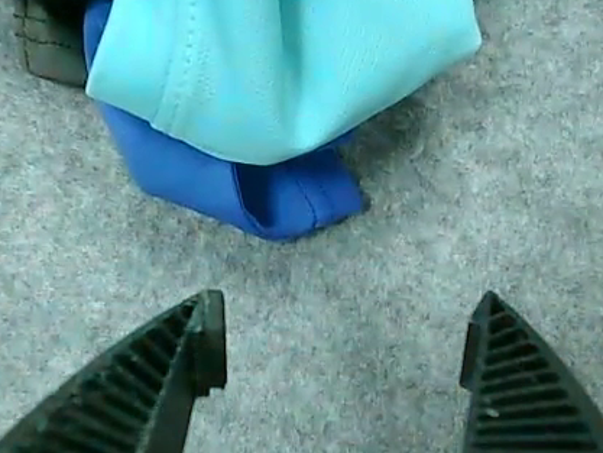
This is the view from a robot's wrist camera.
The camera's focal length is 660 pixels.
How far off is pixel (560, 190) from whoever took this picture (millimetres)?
It's 214 millimetres away.
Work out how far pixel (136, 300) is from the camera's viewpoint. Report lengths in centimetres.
It's about 19 centimetres away.
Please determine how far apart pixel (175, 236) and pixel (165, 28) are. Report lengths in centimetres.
Approximately 7 centimetres.
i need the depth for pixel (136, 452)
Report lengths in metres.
About 0.09 metres.
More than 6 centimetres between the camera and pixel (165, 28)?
Yes.
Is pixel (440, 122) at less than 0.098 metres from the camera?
No.
